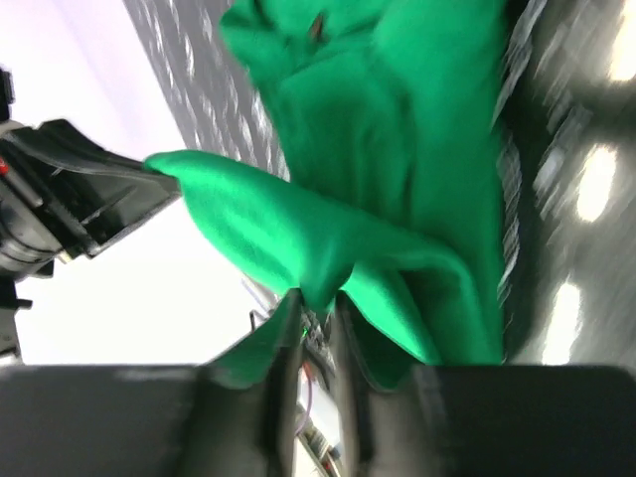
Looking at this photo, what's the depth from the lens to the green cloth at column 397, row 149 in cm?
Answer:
18.9 centimeters.
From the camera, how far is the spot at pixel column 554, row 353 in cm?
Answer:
18.9 centimeters.
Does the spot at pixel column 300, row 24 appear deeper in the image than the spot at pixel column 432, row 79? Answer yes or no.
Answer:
Yes.
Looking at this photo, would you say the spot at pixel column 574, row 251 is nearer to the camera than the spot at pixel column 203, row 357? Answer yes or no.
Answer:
Yes.
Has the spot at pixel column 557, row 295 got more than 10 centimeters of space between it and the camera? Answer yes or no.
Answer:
Yes.
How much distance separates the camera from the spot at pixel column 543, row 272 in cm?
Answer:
17.1 centimeters.
